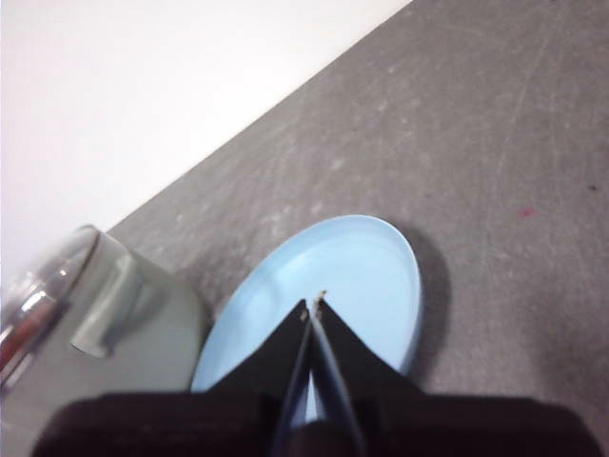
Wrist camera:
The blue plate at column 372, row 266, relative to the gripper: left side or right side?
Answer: Right.
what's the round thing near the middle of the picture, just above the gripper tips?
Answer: a light blue plate
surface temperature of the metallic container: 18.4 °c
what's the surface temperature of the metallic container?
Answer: the metallic container's surface is at 18.4 °c.
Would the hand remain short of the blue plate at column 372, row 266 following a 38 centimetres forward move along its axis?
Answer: No.
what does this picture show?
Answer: a tilted gripper-camera view of a light blue plate and a silvery pot-like container on a grey-brown surface.
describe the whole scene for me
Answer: a light blue plate sits on a dull grey-brown surface, with a shiny metallic pot-like container to its left. dark gripper fingers poke in from the bottom edge, and a plain white area fills the upper left. the view is tilted, so the edge of the surface runs diagonally.
